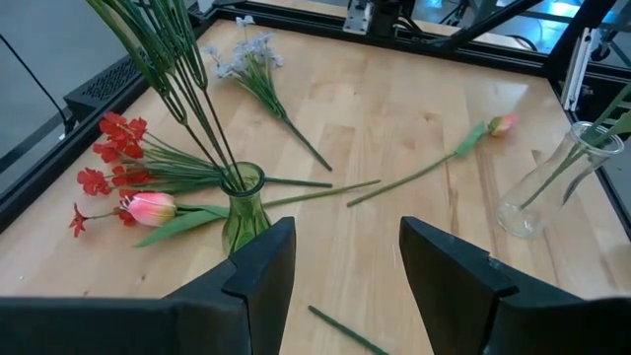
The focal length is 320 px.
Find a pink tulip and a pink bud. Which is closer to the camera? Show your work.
Pink tulip: at (149, 208), depth ≈ 33.6 cm
Pink bud: at (503, 125), depth ≈ 51.0 cm
Depths: 33.6 < 51.0
Closer to the camera: pink tulip
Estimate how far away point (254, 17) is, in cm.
69.6
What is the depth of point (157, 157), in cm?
40.4
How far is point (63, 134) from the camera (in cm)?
133.8
